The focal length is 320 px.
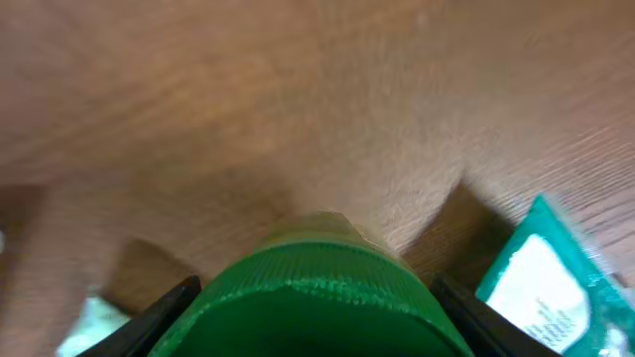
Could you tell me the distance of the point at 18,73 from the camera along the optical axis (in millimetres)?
156

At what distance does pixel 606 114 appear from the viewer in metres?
0.207

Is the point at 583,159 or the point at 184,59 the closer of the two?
the point at 184,59

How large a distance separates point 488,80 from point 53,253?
0.841ft

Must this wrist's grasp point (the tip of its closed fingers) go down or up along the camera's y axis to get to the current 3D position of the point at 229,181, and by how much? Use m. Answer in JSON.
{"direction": "up", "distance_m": 0.032}

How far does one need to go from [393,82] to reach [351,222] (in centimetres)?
8.4

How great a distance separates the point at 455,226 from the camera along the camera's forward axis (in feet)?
0.622

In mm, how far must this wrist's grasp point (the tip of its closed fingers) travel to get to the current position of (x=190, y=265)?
98

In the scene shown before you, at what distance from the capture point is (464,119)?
0.192 meters

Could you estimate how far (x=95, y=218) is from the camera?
0.160 metres

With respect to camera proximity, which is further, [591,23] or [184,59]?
[591,23]

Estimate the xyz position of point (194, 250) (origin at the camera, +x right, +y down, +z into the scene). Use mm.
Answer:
(-65, 37, 167)

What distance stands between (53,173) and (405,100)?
0.620ft

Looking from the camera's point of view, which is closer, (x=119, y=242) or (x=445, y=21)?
(x=119, y=242)

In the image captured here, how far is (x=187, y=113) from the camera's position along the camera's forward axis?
16.8 cm

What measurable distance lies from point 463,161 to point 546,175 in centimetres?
5.7

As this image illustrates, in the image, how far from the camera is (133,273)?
0.533ft

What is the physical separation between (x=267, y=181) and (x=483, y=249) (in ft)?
0.440

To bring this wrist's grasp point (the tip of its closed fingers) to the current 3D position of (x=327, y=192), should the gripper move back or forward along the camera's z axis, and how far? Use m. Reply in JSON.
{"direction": "forward", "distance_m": 0.083}

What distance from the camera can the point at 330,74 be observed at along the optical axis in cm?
18.0

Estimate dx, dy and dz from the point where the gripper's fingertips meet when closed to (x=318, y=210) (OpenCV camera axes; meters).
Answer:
(0.001, -0.017, 0.082)

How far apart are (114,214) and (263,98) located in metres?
0.097

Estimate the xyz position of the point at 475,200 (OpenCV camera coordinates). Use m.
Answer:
(0.094, 0.013, 0.192)

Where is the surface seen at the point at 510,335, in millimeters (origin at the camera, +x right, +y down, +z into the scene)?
(38, 31, 63)

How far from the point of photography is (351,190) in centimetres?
18.1
